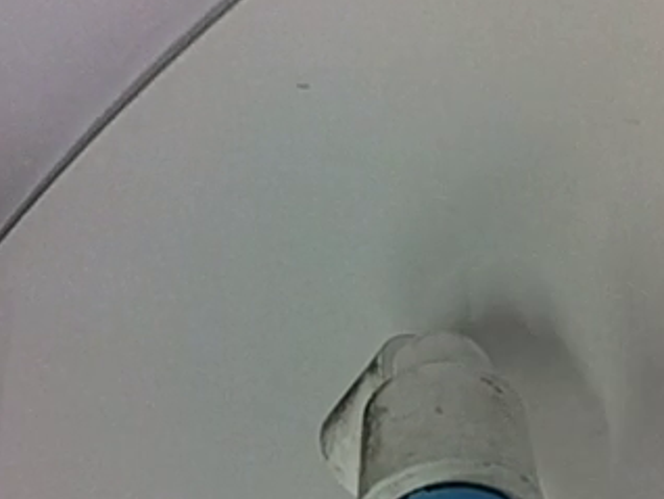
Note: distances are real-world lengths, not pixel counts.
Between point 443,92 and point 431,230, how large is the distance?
5.3cm

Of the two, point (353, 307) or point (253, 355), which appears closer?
point (353, 307)

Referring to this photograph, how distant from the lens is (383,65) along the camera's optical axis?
0.919ft

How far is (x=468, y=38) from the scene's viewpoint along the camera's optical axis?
0.248 meters

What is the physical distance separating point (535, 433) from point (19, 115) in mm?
518

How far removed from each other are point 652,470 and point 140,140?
388 millimetres

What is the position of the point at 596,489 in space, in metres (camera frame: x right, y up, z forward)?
(0.063, -0.058, 0.158)

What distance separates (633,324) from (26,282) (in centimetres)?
52.6

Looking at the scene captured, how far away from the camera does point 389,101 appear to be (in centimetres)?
26.9

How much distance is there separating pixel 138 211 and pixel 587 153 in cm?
29.4

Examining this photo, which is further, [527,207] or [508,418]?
[527,207]

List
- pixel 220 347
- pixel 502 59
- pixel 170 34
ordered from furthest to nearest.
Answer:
pixel 170 34 → pixel 220 347 → pixel 502 59

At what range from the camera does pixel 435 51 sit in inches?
10.18

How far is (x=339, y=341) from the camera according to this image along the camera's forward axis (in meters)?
0.246

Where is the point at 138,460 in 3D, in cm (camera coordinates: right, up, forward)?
(-9.6, -9.9, 33.2)

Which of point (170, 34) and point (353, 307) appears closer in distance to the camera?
point (353, 307)

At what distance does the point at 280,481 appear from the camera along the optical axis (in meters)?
0.247

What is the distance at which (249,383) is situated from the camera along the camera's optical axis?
279mm

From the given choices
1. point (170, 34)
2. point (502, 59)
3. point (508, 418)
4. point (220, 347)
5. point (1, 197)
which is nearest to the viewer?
point (508, 418)

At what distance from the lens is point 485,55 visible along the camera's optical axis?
9.38 inches

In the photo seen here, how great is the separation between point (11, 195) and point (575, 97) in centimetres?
60.6

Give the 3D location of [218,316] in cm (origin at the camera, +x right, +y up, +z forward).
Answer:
(-5.0, -2.8, 31.1)

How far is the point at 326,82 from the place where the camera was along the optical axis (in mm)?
306
